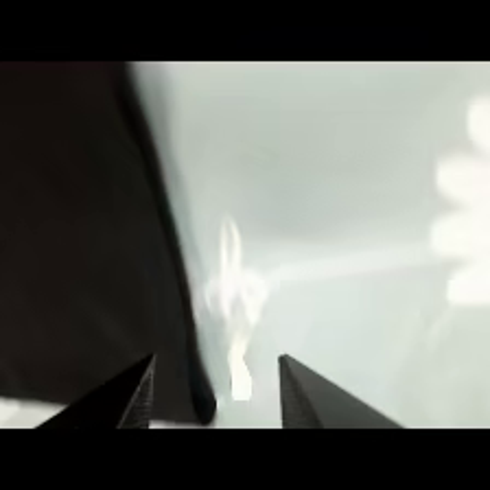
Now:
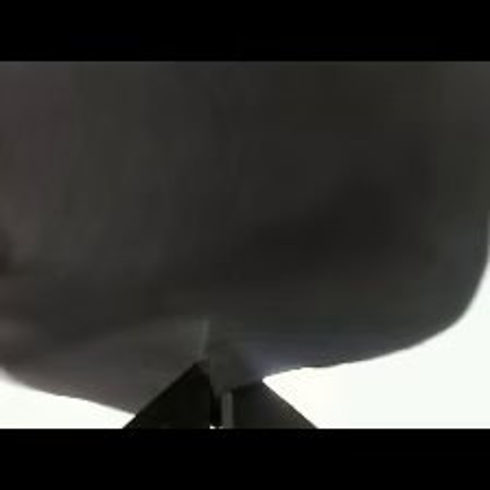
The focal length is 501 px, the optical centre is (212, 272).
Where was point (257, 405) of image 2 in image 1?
on the gripper
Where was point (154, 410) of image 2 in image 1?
on the gripper
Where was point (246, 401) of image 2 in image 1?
on the gripper
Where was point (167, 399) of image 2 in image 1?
on the gripper
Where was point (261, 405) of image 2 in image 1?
on the gripper
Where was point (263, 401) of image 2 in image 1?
on the gripper
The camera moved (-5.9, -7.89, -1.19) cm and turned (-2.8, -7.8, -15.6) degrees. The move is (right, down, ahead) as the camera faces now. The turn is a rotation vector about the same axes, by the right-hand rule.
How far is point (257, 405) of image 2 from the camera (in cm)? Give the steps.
Same point in image 1: it moves with the camera, so can't triangulate
Estimated depth ≈ 14.4 cm
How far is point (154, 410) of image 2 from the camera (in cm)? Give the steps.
Same point in image 1: it moves with the camera, so can't triangulate
Estimated depth ≈ 14.0 cm
